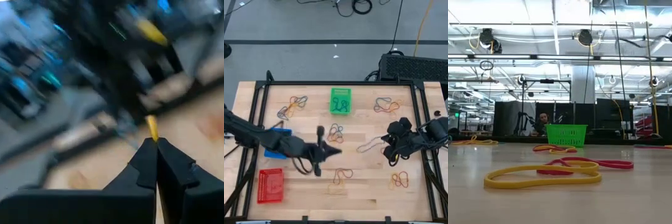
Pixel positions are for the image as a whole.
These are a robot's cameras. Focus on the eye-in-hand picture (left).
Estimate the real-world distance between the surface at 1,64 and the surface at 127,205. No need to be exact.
4.8 m

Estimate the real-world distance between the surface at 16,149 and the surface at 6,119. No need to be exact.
1.8 m

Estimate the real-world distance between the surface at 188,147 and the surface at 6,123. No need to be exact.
5.3 m

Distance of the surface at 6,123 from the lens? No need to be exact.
5.0 m

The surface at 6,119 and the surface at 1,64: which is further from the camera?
the surface at 6,119

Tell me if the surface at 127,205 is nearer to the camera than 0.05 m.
yes

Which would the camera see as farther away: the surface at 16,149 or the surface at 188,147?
the surface at 16,149

